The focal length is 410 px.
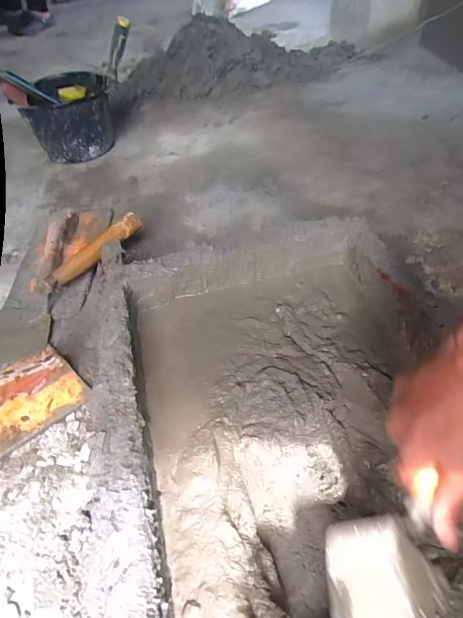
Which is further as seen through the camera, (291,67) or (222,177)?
(291,67)

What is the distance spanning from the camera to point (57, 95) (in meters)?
1.219

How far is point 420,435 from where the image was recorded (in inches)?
12.48

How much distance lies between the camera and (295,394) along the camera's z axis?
0.530m

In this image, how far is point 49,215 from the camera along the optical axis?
1.017m

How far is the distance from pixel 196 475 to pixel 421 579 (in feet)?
0.762

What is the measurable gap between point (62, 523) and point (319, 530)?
0.978ft

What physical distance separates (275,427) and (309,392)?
0.212ft

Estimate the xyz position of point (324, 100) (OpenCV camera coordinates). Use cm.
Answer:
(31.1, -69.4, 138.1)

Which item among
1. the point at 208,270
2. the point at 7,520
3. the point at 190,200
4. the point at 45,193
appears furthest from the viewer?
the point at 45,193

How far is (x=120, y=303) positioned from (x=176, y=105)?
1.075 metres

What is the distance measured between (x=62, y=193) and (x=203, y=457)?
893 mm

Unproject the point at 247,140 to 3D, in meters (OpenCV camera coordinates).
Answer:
(0.046, -0.491, 1.209)

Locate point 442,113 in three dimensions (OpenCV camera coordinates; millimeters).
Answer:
(610, -563, 1197)

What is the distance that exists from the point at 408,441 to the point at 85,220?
84.8 cm

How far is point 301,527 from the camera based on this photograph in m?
0.455

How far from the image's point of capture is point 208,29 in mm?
1543

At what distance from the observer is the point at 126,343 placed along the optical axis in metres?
0.524

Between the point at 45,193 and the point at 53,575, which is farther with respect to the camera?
the point at 45,193

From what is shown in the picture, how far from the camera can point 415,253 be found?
0.781 metres

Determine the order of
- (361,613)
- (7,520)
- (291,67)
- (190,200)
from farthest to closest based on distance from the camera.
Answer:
(291,67), (190,200), (7,520), (361,613)

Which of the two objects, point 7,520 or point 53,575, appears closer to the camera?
point 53,575

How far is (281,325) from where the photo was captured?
2.045ft
